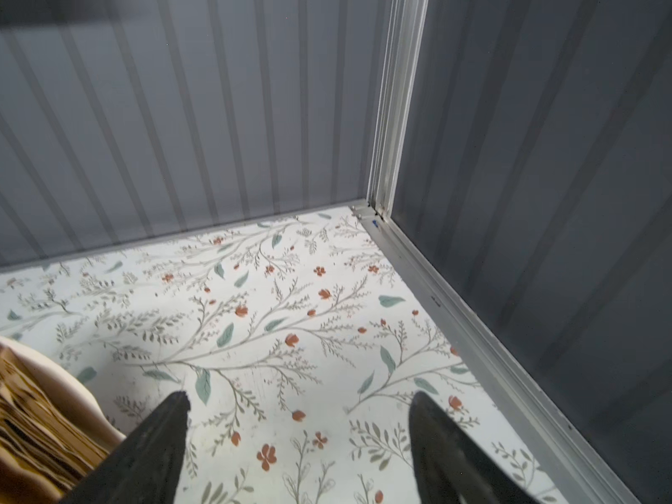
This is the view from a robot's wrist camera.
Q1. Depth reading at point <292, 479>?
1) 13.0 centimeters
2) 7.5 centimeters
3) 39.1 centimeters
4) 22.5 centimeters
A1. 4

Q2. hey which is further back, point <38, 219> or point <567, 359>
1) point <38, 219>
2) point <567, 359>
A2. 1

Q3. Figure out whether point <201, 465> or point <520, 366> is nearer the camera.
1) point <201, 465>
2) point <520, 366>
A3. 1

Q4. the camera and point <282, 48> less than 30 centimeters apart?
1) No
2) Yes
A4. 1

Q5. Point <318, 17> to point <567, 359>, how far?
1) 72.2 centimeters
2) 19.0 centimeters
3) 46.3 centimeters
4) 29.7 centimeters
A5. 3

